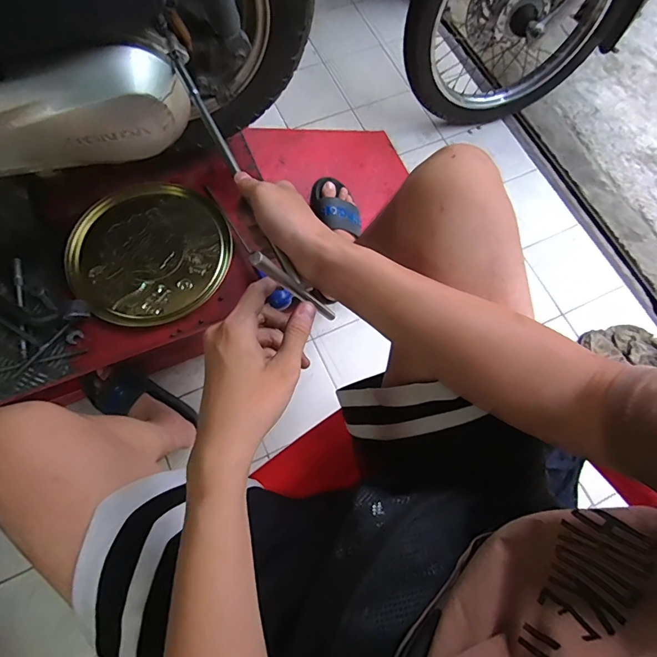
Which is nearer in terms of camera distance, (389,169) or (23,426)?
(23,426)

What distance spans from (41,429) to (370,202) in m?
0.873

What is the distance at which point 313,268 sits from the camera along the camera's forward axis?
0.362m

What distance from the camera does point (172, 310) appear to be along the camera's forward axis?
2.197 ft

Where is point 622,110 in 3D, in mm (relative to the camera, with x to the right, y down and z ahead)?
(938, -694, 1336)

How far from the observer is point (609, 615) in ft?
0.857

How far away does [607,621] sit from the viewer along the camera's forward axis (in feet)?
0.854

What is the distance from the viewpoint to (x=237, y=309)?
32.3 centimetres

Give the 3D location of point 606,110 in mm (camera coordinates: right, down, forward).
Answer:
(885, -693, 1333)

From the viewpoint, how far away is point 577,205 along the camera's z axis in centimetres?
117.8

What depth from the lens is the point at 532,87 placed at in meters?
1.135

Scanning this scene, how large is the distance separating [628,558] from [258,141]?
3.249 feet

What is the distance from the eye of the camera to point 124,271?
69.0 centimetres

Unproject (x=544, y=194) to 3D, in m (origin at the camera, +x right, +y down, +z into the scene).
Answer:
(0.594, -0.369, 1.156)

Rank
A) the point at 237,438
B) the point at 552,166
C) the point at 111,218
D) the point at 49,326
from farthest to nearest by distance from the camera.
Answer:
the point at 552,166, the point at 111,218, the point at 49,326, the point at 237,438

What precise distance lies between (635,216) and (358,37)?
3.253 feet

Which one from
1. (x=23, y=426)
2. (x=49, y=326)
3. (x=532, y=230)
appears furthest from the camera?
(x=532, y=230)

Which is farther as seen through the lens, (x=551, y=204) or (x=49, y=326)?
(x=551, y=204)

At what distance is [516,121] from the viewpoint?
127.4 centimetres

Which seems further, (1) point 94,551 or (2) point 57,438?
(2) point 57,438

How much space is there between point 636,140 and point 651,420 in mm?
1416

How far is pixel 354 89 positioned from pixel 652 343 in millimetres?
1095

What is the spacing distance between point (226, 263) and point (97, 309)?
21.4 cm
